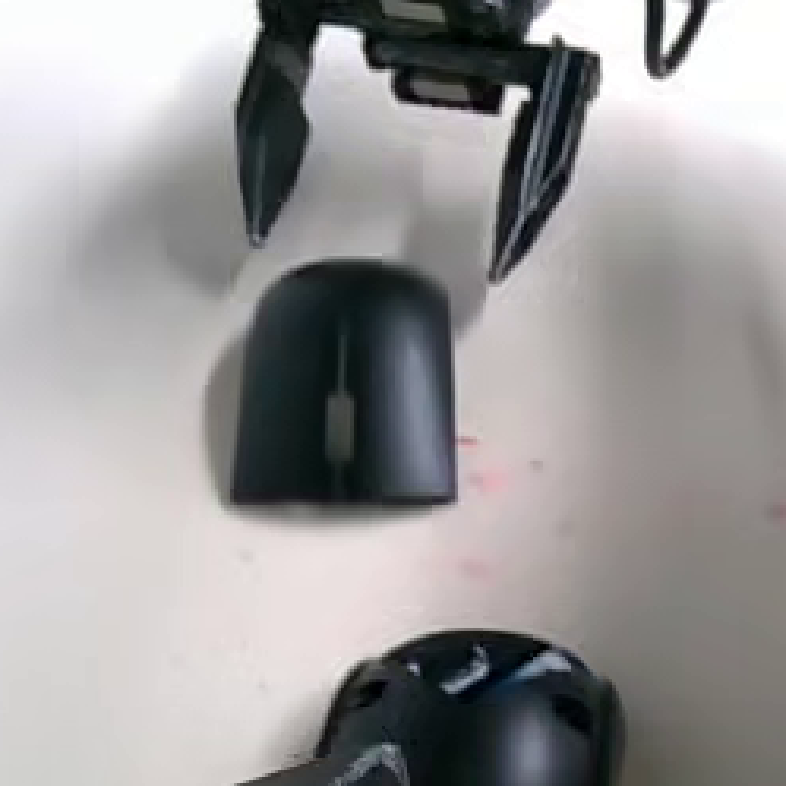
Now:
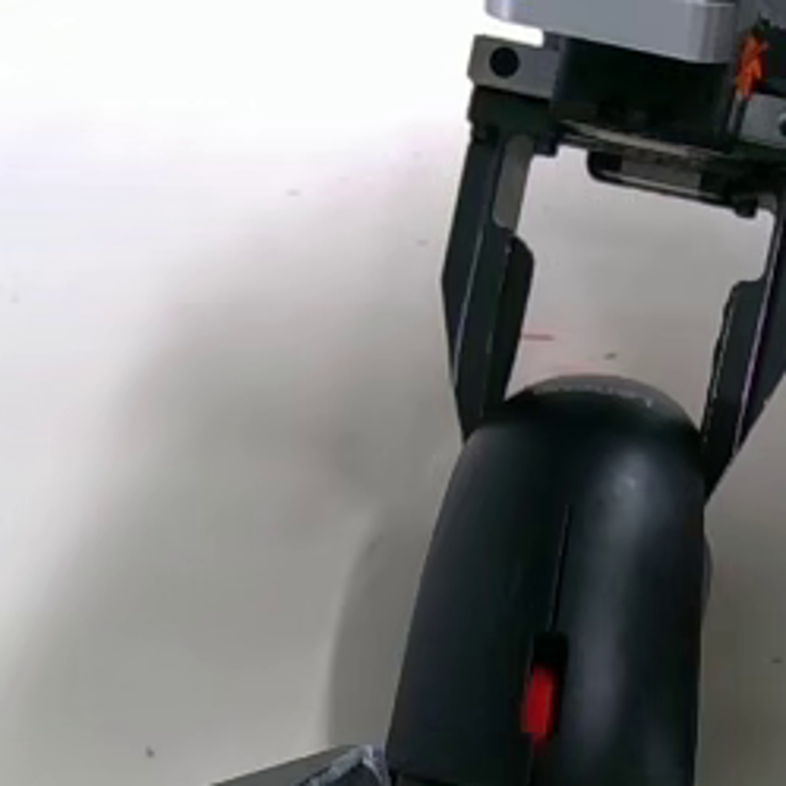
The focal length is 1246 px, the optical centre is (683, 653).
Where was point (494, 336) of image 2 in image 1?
moved
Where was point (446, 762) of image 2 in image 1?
out of view
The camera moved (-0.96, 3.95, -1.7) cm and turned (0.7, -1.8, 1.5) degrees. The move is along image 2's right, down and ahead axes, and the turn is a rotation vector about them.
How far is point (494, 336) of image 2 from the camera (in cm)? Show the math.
In image 1: it moved, so can't triangulate
Depth by eye ≈ 27.5 cm
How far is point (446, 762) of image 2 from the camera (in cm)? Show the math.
In image 1: out of view, so can't triangulate
Depth by eye ≈ 22.5 cm
